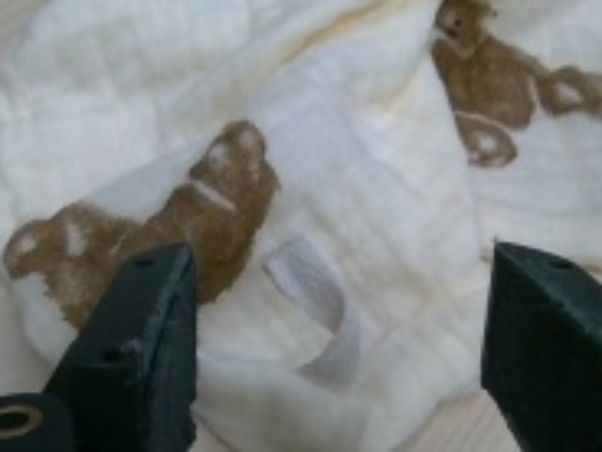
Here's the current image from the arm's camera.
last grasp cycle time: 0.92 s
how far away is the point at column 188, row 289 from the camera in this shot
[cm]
10
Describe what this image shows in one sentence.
Two dark gripper jaws are open over a crumpled white cloth with brown teddy bear prints and a small fabric loop, lying on a light surface.
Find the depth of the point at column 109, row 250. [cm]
15
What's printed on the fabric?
It has brown teddy bears printed on it.
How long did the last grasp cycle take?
The last grasp cycle took 0.92 s.
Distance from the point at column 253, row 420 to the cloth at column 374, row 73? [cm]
9
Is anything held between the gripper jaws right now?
No, the jaws are open and not gripping anything.
